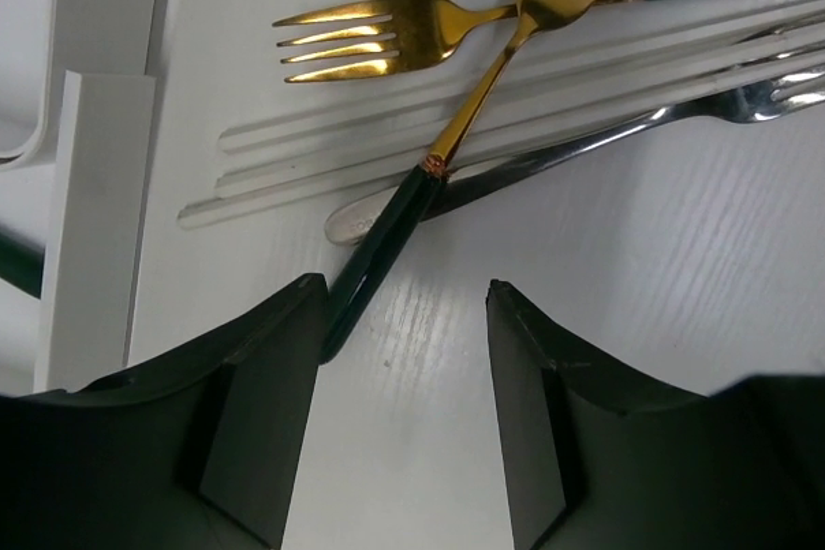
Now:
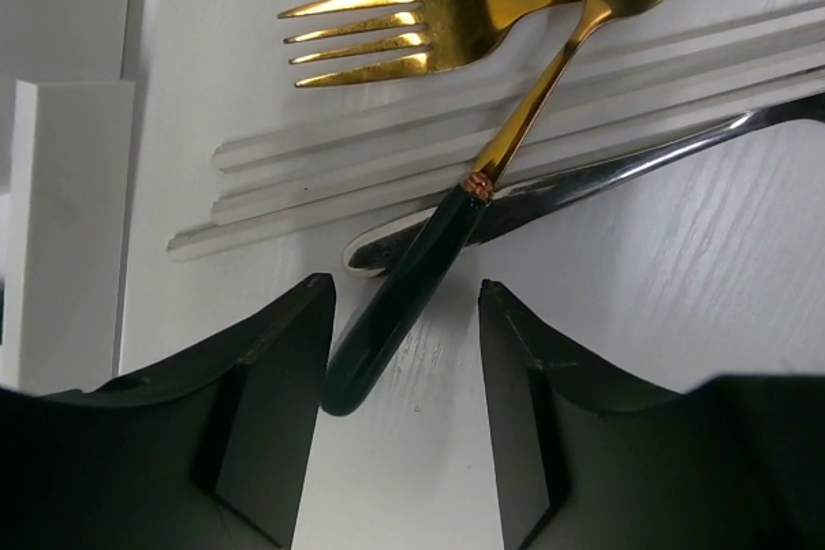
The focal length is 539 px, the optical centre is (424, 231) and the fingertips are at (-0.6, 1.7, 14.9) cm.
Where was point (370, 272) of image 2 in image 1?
[347, 240]
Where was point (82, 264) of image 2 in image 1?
[108, 227]
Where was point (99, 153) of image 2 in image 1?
[125, 134]
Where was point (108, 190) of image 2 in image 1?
[131, 166]
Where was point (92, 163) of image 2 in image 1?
[119, 142]
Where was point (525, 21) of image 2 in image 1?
[475, 31]
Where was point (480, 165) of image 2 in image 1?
[435, 149]
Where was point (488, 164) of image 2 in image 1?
[442, 148]
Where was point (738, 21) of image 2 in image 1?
[646, 34]
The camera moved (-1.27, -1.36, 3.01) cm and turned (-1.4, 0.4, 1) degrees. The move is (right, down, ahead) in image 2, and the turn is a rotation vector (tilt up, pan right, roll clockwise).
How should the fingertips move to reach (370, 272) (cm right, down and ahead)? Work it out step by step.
Same point in image 1: (347, 240)
Lens distortion: small
Corrected for the turn = (347, 240) rotated by (1.4, -0.4, -1) degrees = (343, 228)
Shift in y = 228 - 272 = -44 px
Pixels from centre = 228 - 231 = -3 px
Depth = (focal length * move down - pixels from centre * move ahead) / shift = (539 * (-1.36) - (-3) * 3.01) / (-44) = (-733.04 - (-9.03)) / (-44) = -724.01 / (-44) = 16.5 cm
Right of the camera = (x - centre x) * depth / focal length = (370 - 424) * 16.5 / 539 = -1.7 cm
Down from the camera = (y - centre y) * depth / focal length = (272 - 231) * 16.5 / 539 = 1.3 cm
Offset = (right, down, depth) - fingertips = (-1.7, 1.3, 16.5) - (-0.6, 1.7, 14.9) = (-1.1, -0.4, 1.6) cm
Would the fingertips close on that exact spot? maybe
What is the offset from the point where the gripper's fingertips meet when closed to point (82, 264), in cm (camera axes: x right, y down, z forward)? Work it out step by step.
Same point in image 1: (108, 227)
Lens distortion: small
Corrected for the turn = (108, 227) rotated by (1.4, -0.4, -1) degrees = (103, 219)
Shift in y = 219 - 264 = -45 px
Pixels from centre = 219 - 231 = -12 px
Depth = (focal length * move down - pixels from centre * move ahead) / shift = (539 * (-1.36) - (-12) * 3.01) / (-45) = (-733.04 - (-36.12)) / (-45) = -696.92 / (-45) = 15.5 cm
Right of the camera: about -10.0 cm
Down from the camera: about 1.0 cm
Offset = (right, down, depth) - fingertips = (-10.0, 1.0, 15.5) - (-0.6, 1.7, 14.9) = (-9.4, -0.7, 0.6) cm
Would the fingertips close on that exact spot? no
